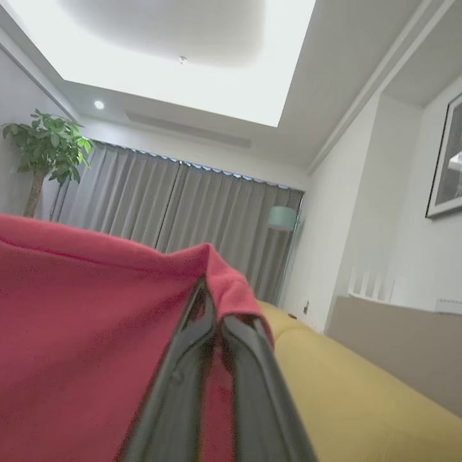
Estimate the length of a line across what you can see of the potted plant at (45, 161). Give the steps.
Real size ≈ 76.6 cm
Opposite edges: (17, 169), (90, 149)
Apparent size = √((90 - 17)² + (169 - 149)²) = 76 px
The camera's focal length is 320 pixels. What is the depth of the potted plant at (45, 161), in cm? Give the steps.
Depth = focal length · real size / apparent size = 320 · 76.6 / 76 = 322.5 cm
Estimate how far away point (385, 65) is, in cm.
180.3
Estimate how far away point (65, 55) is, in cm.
283.8
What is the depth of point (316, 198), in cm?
302.0
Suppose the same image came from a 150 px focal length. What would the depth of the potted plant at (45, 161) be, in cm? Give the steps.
Depth = focal length · real size / apparent size = 150 · 76.6 / 76 = 151.2 cm
